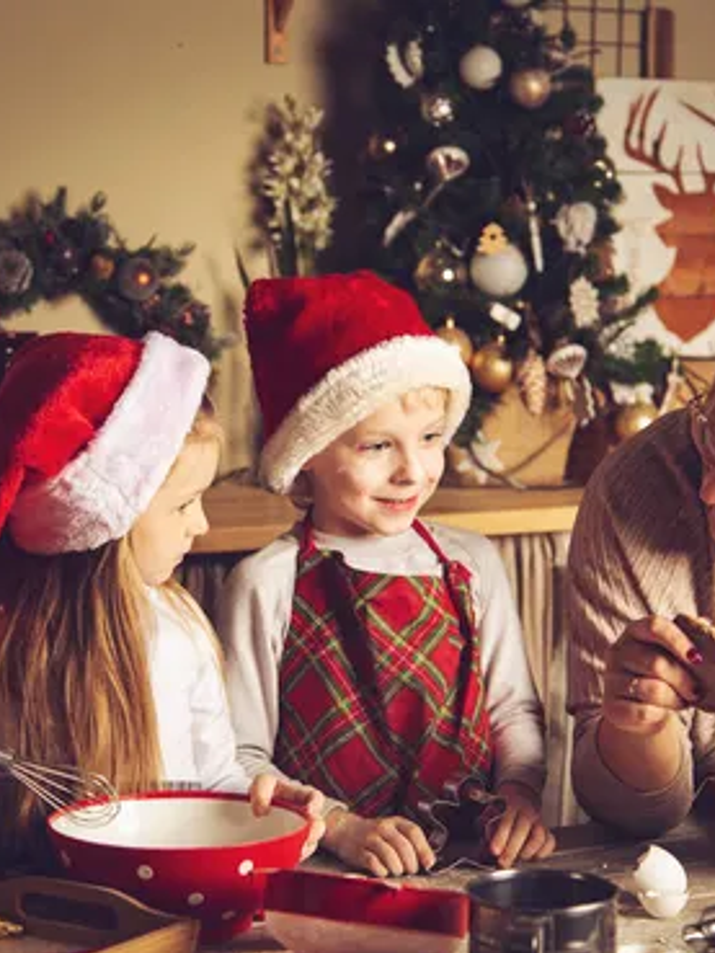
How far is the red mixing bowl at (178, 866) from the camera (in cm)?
140.2
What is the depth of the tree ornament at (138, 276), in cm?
332.6
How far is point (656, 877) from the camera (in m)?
1.492
